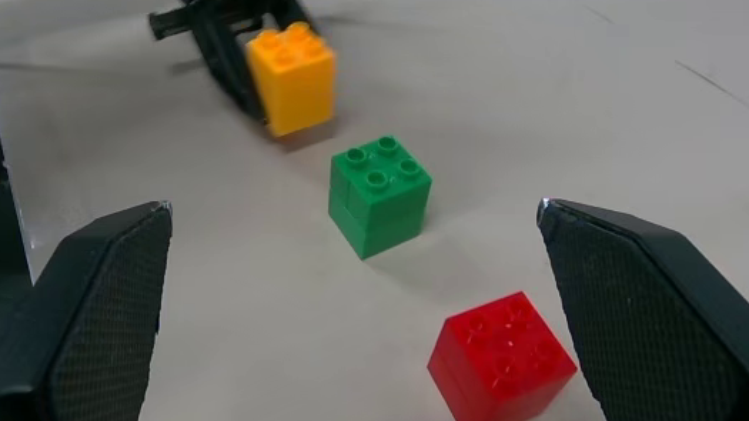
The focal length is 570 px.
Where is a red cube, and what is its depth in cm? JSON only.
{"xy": [504, 364], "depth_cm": 17.3}
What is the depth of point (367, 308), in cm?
22.1
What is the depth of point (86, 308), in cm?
6.3
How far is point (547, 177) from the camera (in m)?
0.269
